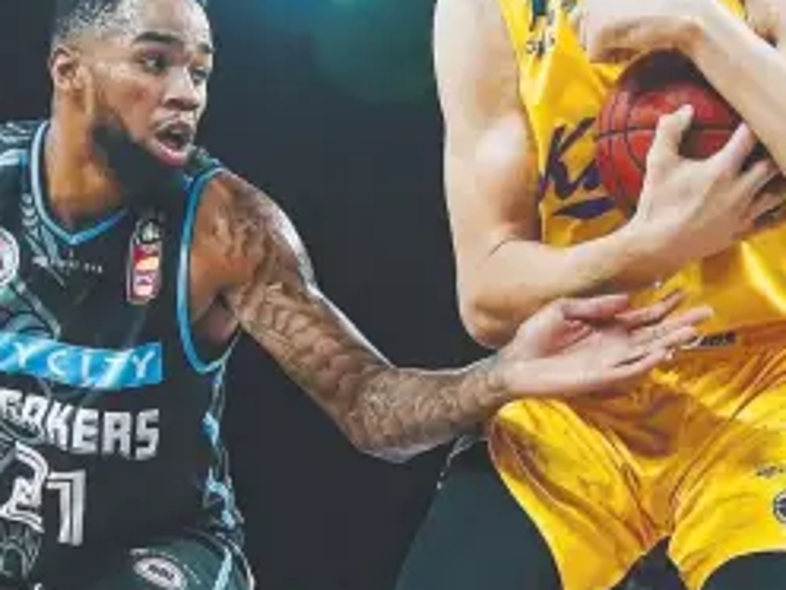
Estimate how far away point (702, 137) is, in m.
2.535
